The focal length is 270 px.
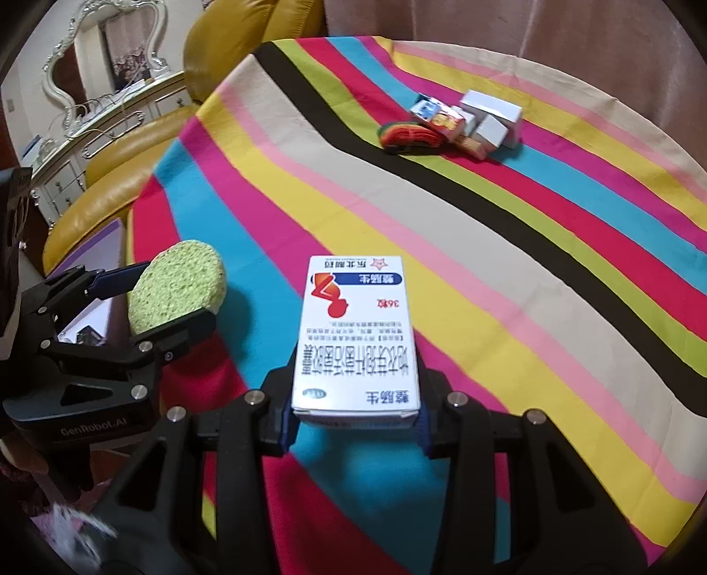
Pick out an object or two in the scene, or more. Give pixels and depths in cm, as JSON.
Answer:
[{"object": "medicine box", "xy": [358, 332], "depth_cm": 9.7}]

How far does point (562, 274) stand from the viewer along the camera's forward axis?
185mm

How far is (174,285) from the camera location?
13.6 centimetres

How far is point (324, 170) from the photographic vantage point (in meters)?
0.296

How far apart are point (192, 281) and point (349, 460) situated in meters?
0.131

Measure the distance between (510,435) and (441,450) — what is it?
0.023 meters

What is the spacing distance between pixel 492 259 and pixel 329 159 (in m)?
0.228

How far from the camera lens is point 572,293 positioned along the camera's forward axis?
17.2 cm

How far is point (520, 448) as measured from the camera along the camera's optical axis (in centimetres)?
6.0

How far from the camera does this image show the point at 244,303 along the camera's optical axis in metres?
0.184

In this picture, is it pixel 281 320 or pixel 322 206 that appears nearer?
pixel 281 320

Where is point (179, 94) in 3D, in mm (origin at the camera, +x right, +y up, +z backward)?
(-797, 832, -803)

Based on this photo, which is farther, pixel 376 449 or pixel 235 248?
pixel 235 248

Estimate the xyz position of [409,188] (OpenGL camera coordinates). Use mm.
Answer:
(53, 95, -264)

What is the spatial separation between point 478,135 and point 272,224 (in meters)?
0.279

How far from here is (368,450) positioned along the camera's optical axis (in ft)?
0.394

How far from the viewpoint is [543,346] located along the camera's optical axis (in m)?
0.148
